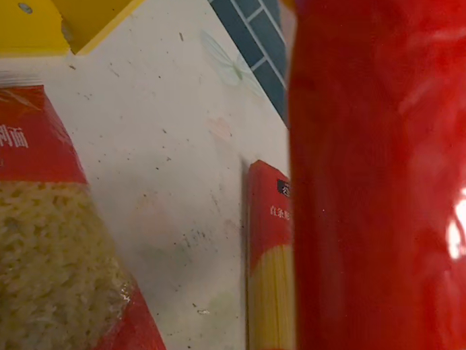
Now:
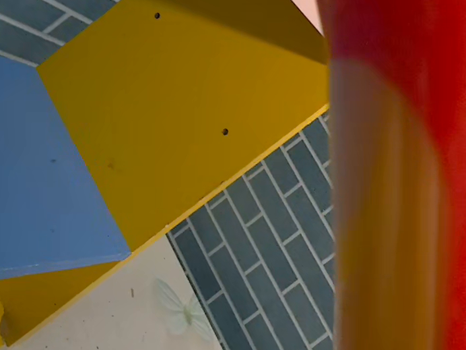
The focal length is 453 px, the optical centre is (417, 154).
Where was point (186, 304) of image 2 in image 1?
[235, 61]
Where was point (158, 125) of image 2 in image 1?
out of view
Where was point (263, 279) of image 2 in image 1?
hidden
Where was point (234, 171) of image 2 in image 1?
out of view
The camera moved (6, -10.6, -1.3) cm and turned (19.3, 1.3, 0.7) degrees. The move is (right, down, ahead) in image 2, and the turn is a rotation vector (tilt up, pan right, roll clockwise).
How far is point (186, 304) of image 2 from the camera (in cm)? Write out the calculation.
Same point in image 1: (235, 61)
Lens distortion: small, but non-square pixels can throw off triangulation
Depth by eye ≈ 67.0 cm
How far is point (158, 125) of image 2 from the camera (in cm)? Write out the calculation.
Same point in image 1: out of view, so can't triangulate
Depth by eye ≈ 41.9 cm
